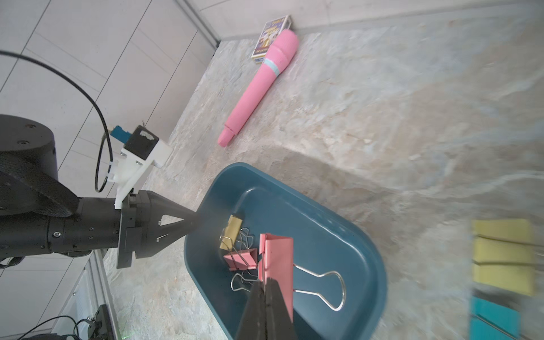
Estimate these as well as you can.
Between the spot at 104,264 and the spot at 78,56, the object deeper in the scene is the spot at 104,264.
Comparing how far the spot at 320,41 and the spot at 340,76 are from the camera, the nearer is the spot at 340,76.
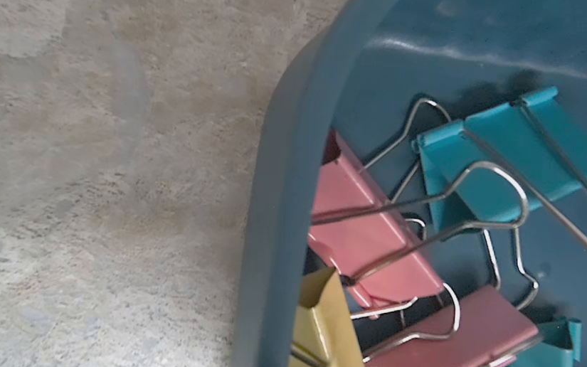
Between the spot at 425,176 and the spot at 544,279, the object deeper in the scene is the spot at 544,279.
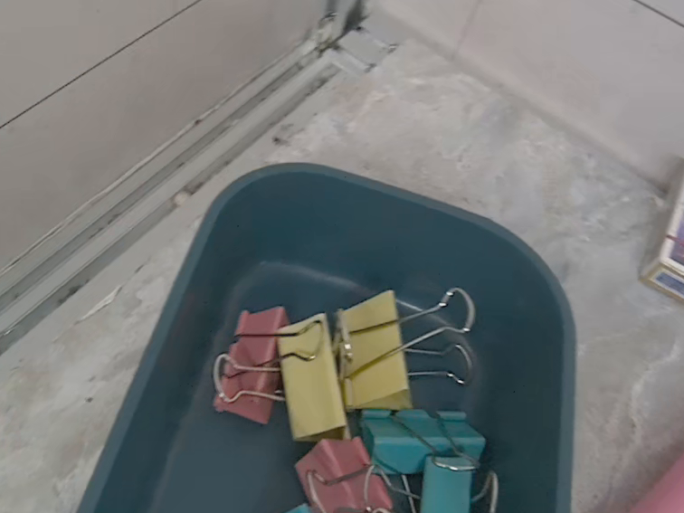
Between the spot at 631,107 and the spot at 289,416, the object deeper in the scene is the spot at 631,107.
